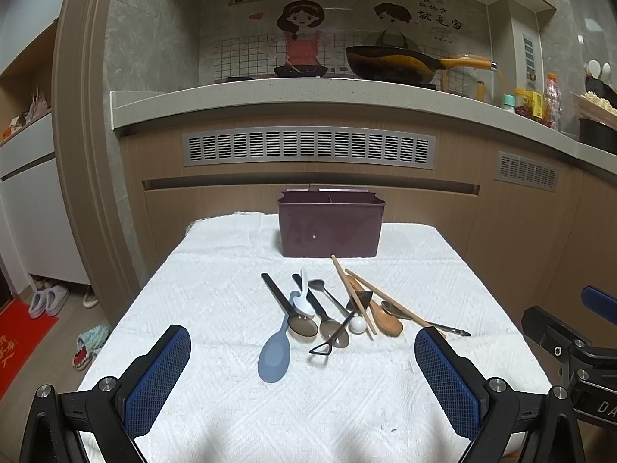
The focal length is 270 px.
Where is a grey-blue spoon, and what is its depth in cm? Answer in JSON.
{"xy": [273, 362], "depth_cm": 26.6}
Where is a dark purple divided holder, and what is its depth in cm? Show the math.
Location: (321, 223)
Edge pixels: (279, 223), (381, 223)
Size in the image = 381 − 279 = 102 px
Real size ≈ 18.0 cm
Distance from the camera = focal length × real size ÷ size in the image = 270 × 18.0 ÷ 102 = 47.6 cm
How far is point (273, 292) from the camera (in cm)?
38.9
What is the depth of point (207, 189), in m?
0.610
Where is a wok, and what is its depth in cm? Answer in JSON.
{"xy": [390, 64], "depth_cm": 60.1}
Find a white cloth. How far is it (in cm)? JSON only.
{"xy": [354, 420], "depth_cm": 21.1}
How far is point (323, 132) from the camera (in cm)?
53.6
